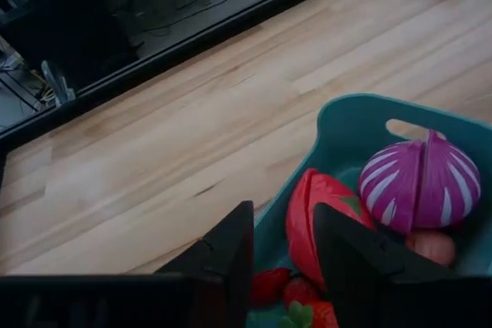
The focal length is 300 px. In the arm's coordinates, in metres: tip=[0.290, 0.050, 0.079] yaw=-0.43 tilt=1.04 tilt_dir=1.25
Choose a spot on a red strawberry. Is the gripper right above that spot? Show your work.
Red strawberry: pixel (271, 279)
Where the gripper would land: (295, 268)
Offset right in the image ≈ -0.014 m
Offset up in the image ≈ -0.001 m
Image right, in the arm's axes = (cos(yaw), sin(yaw)) = (cos(-0.43), sin(-0.43)) = (0.909, -0.417)
Image up, in the arm's axes = (-sin(yaw), cos(yaw)) = (0.417, 0.909)
Move = offset right · image right + offset up · image up = -0.014 · (0.909, -0.417) + (-0.001) · (0.417, 0.909) = (-0.013, 0.005) m
New position = tip + move = (0.290, 0.050) + (-0.013, 0.005) = (0.277, 0.055) m
Distance to move = √((-0.013)² + 0.005²) = 0.014 m
Lined up (within 0.02 m)? 0.014 < 0.02, so yes
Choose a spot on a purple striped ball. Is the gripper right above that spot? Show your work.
Purple striped ball: pixel (419, 177)
Where the gripper would land: (295, 268)
Offset right in the image ≈ 0.063 m
Offset up in the image ≈ 0.030 m
Image right, in the arm's axes = (cos(yaw), sin(yaw)) = (cos(-0.43), sin(-0.43)) = (0.909, -0.417)
Image up, in the arm's axes = (-sin(yaw), cos(yaw)) = (0.417, 0.909)
Move = offset right · image right + offset up · image up = 0.063 · (0.909, -0.417) + 0.030 · (0.417, 0.909) = (0.070, 0.001) m
New position = tip + move = (0.290, 0.050) + (0.070, 0.001) = (0.360, 0.051) m
Distance to move = √(0.070² + 0.001²) = 0.070 m
Lined up (within 0.02 m)? 0.070 ≥ 0.02, so no
